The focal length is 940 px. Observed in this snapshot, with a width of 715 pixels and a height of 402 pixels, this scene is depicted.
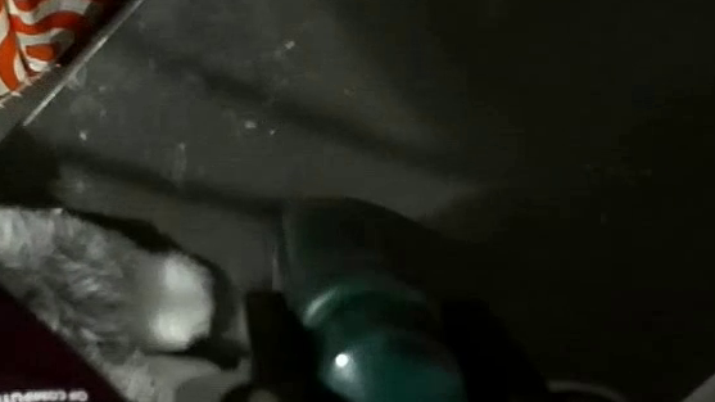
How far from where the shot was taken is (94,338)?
0.22 m

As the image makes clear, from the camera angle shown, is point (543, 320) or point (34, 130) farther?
point (543, 320)

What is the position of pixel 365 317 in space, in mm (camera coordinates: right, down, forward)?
(1, 19, 155)

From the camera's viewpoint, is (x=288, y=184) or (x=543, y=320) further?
(x=543, y=320)

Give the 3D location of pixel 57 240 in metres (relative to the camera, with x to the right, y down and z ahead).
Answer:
(-0.074, 0.010, 0.226)

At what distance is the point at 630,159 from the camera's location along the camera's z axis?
0.29 meters

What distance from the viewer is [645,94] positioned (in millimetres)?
288

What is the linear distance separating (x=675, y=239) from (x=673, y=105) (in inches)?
1.58

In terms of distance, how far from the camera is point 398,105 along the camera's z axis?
0.910 ft

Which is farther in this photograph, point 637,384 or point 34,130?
point 637,384

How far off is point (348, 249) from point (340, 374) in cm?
3.9

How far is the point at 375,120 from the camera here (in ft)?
0.91

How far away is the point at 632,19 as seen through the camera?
282 millimetres

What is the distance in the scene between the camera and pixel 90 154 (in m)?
0.27

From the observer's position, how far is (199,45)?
0.868 ft

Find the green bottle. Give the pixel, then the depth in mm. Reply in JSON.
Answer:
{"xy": [393, 364], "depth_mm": 148}

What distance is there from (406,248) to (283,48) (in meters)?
0.07

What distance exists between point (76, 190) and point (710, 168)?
18.5 cm
